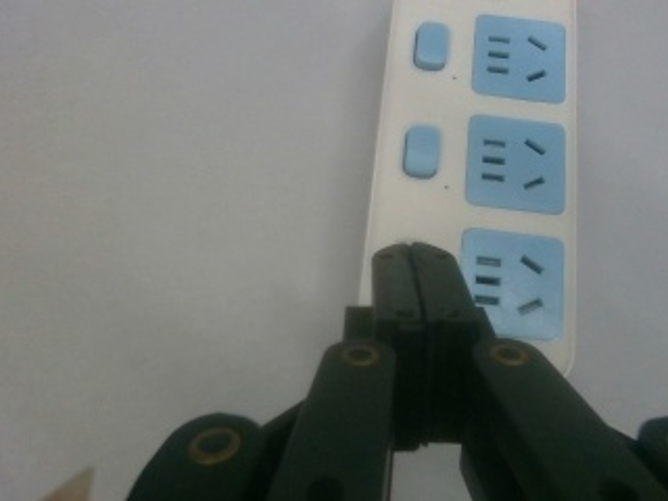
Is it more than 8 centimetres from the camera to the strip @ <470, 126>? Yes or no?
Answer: yes
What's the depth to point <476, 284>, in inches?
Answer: 5.6 inches
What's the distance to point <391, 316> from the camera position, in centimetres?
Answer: 8.1 centimetres
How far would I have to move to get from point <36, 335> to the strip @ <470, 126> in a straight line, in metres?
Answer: 0.175 metres
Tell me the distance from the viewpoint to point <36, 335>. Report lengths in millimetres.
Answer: 175 millimetres
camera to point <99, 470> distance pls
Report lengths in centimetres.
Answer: 16.4 centimetres
